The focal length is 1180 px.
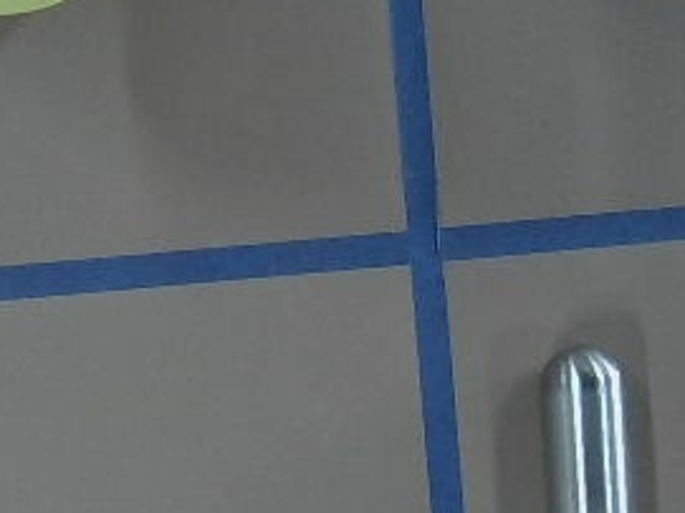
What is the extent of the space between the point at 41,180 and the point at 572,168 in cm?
15.4

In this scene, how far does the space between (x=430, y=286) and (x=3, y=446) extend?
0.438 ft

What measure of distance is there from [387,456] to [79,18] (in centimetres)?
15.5

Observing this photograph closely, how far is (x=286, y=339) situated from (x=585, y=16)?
0.128m

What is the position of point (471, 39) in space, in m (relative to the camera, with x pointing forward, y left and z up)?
(0.351, -0.037, 0.063)

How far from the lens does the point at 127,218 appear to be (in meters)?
0.343

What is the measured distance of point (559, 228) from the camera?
350 mm

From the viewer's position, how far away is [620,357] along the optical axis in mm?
350

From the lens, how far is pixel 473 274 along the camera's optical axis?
0.348 m

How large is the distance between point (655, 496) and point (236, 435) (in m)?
0.127

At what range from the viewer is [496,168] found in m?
0.350

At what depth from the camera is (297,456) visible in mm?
343

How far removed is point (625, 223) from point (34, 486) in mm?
190

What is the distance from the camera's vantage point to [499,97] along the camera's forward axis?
1.151 feet

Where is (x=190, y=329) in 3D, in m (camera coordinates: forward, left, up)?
(0.343, 0.044, -0.021)

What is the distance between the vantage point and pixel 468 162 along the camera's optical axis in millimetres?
349

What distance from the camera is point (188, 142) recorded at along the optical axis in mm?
345

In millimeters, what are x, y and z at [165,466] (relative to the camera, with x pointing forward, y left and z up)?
(341, 52, -62)
